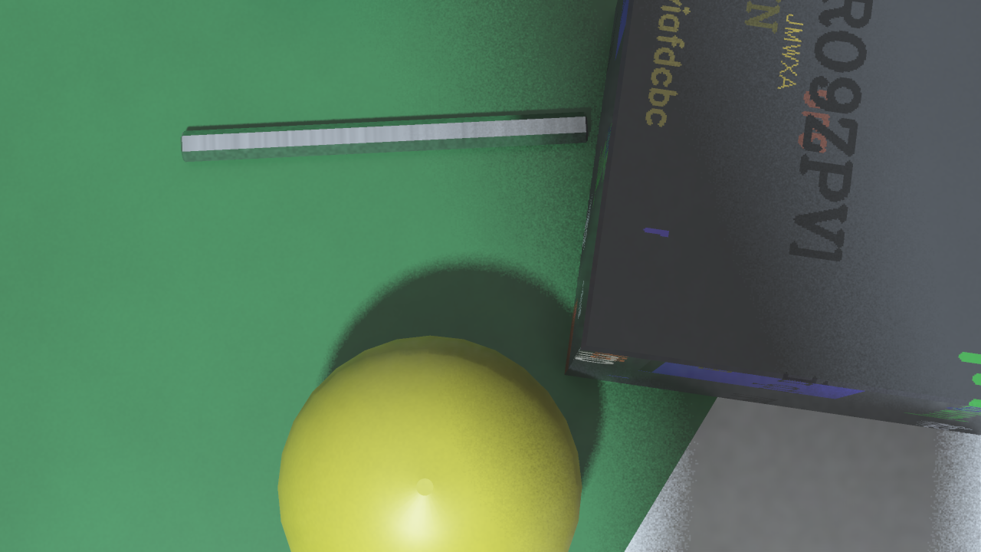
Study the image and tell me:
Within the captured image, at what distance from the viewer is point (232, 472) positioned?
35.5 cm

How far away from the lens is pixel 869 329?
29.3 centimetres

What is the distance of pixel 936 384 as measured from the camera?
0.956ft

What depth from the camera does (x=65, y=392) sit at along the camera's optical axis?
0.357 m

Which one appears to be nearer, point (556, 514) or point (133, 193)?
point (556, 514)

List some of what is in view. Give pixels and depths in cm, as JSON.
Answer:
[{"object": "ball", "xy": [430, 456], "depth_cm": 30.0}]

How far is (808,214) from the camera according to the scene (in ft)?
0.968

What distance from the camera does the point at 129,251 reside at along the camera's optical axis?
0.361 metres

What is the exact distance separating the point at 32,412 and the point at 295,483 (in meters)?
0.075

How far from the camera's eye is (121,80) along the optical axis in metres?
0.365

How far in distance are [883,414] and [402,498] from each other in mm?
100

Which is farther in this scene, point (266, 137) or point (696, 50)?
point (266, 137)

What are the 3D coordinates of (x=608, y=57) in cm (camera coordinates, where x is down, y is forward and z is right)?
(-4.6, 36.6, 2.5)

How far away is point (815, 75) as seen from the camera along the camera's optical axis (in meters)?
0.298

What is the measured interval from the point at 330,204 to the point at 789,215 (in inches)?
4.24

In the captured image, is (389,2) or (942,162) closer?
(942,162)

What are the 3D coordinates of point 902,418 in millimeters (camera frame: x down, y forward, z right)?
(28, 342, 81)

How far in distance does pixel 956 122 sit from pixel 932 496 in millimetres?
93
